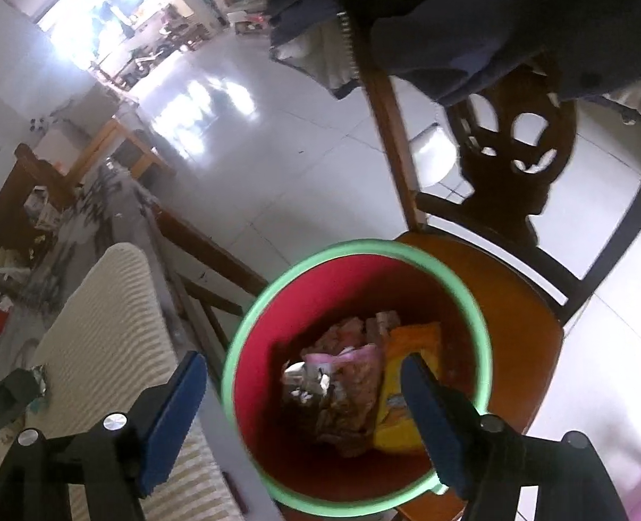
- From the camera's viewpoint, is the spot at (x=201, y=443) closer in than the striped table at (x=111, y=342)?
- Yes
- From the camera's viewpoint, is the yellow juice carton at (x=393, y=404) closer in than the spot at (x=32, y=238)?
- Yes
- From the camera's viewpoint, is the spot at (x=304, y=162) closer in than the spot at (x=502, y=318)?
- No
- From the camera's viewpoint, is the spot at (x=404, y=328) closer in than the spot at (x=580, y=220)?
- Yes
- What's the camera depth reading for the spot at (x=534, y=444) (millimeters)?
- 63 mm
